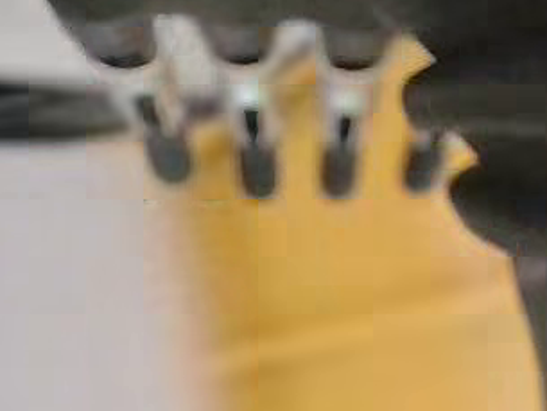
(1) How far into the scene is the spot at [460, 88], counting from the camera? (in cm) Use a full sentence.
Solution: The depth of the spot at [460, 88] is 7.1 centimeters.
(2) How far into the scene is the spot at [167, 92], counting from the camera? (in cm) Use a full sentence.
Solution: The depth of the spot at [167, 92] is 15.6 centimeters.
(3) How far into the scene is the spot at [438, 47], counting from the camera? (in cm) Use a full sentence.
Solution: The depth of the spot at [438, 47] is 7.4 centimeters.
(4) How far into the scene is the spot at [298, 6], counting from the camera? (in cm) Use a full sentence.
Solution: The depth of the spot at [298, 6] is 9.3 centimeters.
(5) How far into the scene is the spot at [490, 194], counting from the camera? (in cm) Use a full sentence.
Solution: The depth of the spot at [490, 194] is 8.0 centimeters.
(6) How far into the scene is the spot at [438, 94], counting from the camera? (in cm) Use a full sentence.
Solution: The depth of the spot at [438, 94] is 7.5 centimeters.
